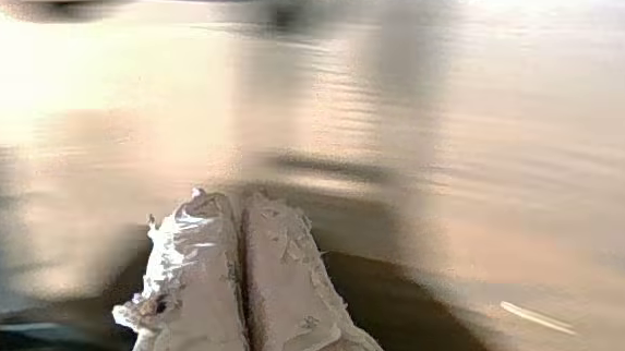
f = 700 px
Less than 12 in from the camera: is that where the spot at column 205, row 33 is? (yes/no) No
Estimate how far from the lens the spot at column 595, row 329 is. Approximately 19.4 in
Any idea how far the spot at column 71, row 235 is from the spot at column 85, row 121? Approximately 5.2 in
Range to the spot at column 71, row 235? Approximately 26.6 in
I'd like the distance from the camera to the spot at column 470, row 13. Approximately 17.8 in
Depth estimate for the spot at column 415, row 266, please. Approximately 20.9 in
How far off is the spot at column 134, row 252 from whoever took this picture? Approximately 25.4 in
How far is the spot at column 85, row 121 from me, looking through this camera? Approximately 24.1 in
